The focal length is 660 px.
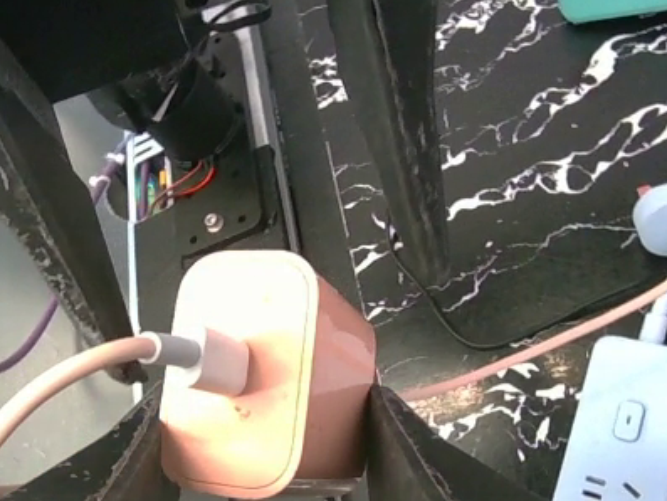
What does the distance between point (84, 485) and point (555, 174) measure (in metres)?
0.36

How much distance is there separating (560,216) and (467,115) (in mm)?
96

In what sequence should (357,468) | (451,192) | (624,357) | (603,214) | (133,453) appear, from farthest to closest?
(451,192) → (603,214) → (624,357) → (357,468) → (133,453)

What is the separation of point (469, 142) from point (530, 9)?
0.10 m

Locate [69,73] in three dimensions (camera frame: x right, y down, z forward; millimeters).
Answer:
(-65, -43, 161)

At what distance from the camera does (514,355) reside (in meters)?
0.35

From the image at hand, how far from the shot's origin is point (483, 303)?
37.5 centimetres

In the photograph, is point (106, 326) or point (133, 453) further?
point (106, 326)

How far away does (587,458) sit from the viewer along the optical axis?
0.965 ft

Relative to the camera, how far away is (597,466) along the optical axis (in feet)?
0.95

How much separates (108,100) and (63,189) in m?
0.30

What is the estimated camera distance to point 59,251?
127 millimetres

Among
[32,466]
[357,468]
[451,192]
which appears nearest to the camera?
[357,468]

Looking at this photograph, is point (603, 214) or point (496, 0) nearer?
point (603, 214)

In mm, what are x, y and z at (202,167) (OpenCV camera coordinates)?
(-98, -61, 492)

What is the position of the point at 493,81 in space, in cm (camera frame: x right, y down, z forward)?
(10.0, -10.6, 43.8)

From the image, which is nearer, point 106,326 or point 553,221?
point 106,326

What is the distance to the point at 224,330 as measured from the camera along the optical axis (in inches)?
4.44

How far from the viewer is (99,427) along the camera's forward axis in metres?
0.44

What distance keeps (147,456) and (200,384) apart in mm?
15

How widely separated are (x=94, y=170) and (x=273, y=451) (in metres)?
0.51

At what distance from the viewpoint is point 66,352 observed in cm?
48.2

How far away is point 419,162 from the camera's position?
13.2cm
